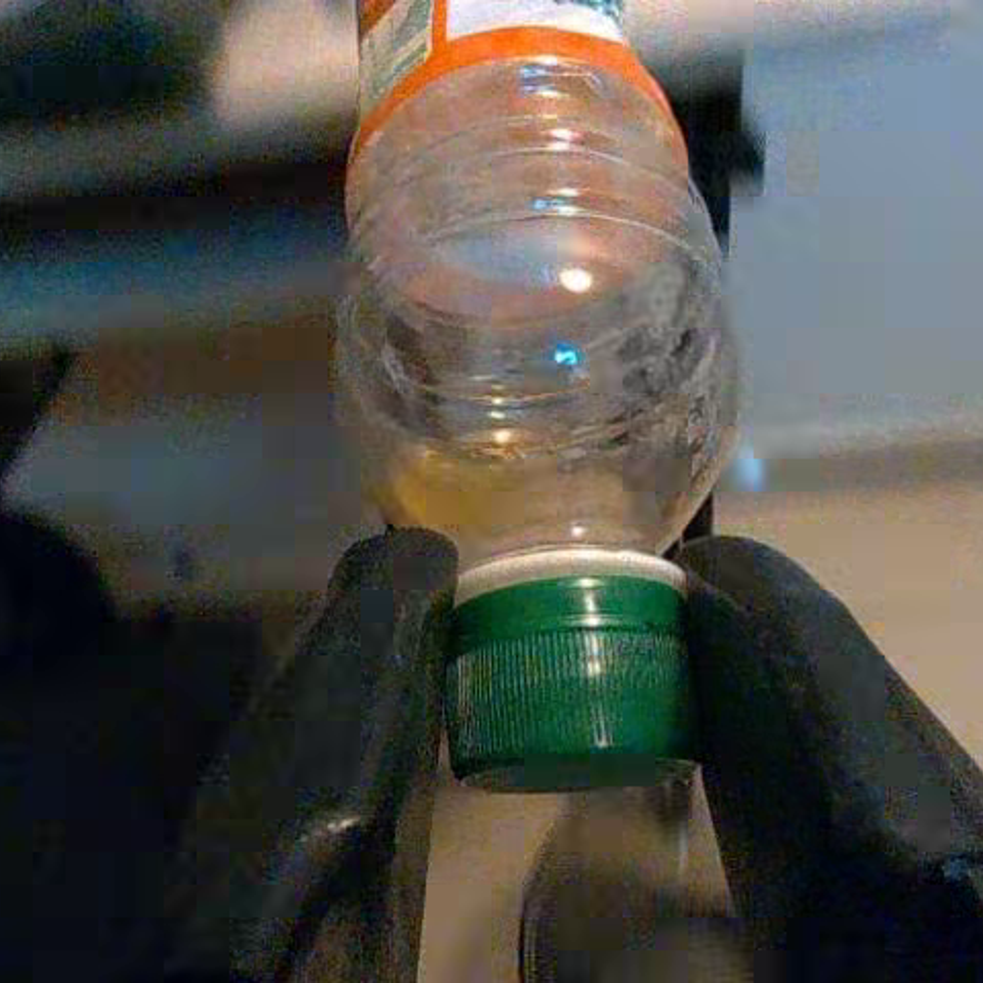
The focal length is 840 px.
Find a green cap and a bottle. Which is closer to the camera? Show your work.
Green cap: pixel (566, 670), depth ≈ 8.4 cm
Bottle: pixel (539, 357), depth ≈ 10.9 cm
Depths: 8.4 < 10.9
Answer: green cap
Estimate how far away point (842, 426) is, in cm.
91.2
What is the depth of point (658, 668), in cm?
8.6
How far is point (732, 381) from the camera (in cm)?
12.1
